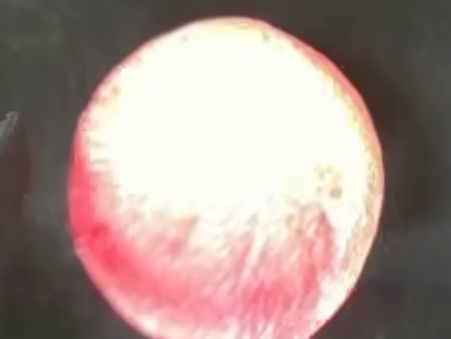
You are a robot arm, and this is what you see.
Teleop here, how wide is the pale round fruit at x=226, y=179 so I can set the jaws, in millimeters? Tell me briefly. 61 mm, roughly.
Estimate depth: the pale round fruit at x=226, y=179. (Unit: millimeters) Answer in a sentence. It's 116 mm away.
